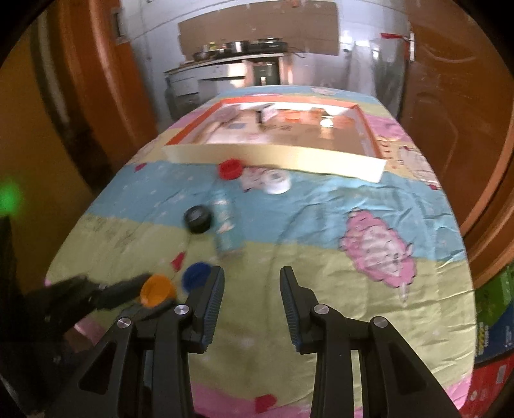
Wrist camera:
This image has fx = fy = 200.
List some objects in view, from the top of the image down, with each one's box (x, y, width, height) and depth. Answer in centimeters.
metal cooking pot: [193, 50, 24, 11]; 136.9 cm
red bottle cap: [218, 159, 25, 21]; 24.0 cm
light blue bottle: [211, 187, 33, 70]; 16.6 cm
black bottle cap: [184, 205, 28, 29]; 18.5 cm
blue bottle cap: [182, 262, 30, 31]; 14.9 cm

